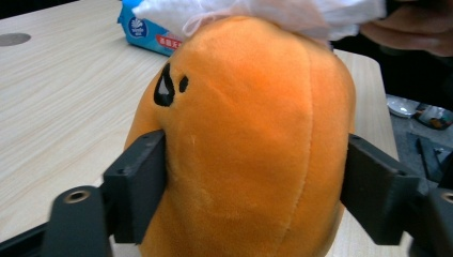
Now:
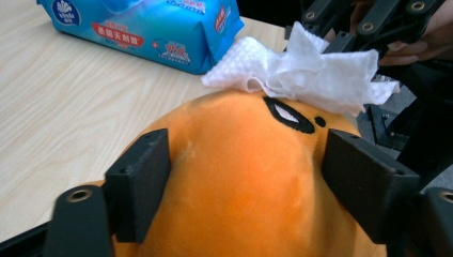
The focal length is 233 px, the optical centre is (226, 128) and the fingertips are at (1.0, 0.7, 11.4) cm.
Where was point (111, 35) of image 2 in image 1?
[170, 44]
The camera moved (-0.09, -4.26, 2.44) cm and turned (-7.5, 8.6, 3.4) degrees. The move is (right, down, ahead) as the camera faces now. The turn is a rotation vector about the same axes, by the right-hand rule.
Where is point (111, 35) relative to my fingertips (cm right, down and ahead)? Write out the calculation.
In image 1: (170, 44)
Lens distortion: small
Corrected for the turn = (170, 44) rotated by (7.5, -8.6, -3.4) degrees = (120, 7)
Shift in y = 7 − 35 = -28 px
Pixels from centre = 7 − 128 = -121 px
Depth = (focal length × move down − pixels from centre × move ahead) / shift = (233 × (-4.26) − (-121) × 2.44) / (-28) = (-992.58 − (-295.24)) / (-28) = -697.34 / (-28) = 24.9 cm
Right of the camera = (x − centre x) × depth / focal length = (111 − 226) × 24.9 / 233 = -12.3 cm
Down from the camera = (y − centre y) × depth / focal length = (35 − 128) × 24.9 / 233 = -9.9 cm
From the fingertips = (right, down, depth) − fingertips = (-12.3, -9.9, 24.9) − (1.0, 0.7, 11.4) = (-13.3, -10.6, 13.5) cm
Between the fingers? no
